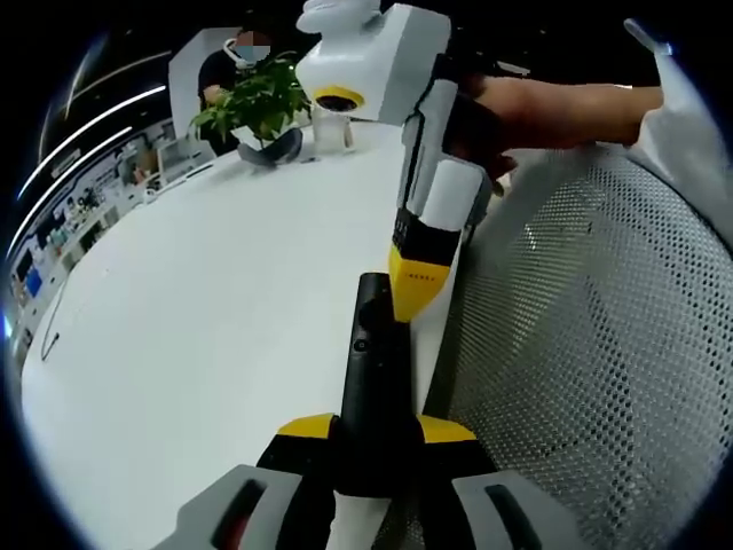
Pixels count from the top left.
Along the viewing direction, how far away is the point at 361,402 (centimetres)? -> 10.5
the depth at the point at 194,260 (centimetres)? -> 24.0
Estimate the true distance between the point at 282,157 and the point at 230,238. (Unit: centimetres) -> 34.1
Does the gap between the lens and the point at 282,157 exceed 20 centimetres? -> yes
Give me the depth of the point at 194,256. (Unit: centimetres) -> 24.8
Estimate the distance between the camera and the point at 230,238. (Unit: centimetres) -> 26.9
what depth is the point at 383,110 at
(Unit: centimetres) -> 11.1
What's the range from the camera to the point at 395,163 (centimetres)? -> 46.8
